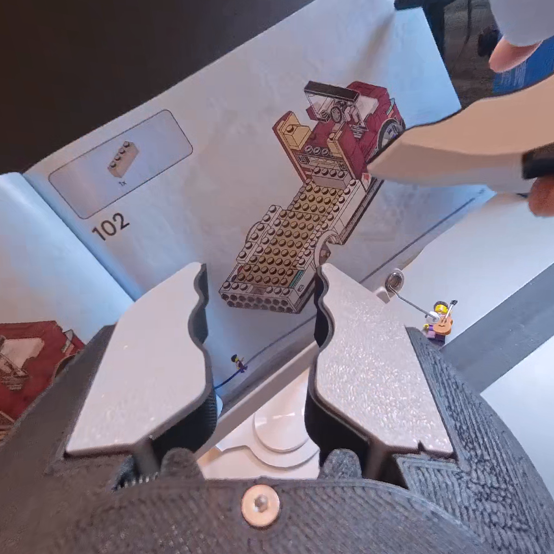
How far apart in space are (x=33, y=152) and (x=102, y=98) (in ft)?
0.105

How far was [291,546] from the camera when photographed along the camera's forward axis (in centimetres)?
4.4

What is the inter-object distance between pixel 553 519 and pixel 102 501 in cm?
7.3

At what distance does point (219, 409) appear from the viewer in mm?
150

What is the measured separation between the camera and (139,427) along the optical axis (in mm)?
63

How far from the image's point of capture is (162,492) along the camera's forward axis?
0.049m

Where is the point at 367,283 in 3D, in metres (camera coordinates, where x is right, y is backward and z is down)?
(0.047, -0.168, 0.004)

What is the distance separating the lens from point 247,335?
0.489 ft

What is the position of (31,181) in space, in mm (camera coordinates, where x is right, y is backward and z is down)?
(-87, -110, -33)

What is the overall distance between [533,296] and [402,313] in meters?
0.116

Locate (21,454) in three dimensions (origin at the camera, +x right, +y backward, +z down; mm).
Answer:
(-48, -56, 34)

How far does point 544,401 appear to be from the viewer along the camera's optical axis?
251 millimetres

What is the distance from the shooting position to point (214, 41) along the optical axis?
5.27 inches

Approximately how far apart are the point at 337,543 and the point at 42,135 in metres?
0.145

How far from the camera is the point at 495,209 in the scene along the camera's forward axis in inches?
15.97

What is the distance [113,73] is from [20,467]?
0.129m

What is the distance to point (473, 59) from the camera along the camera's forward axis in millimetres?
2423
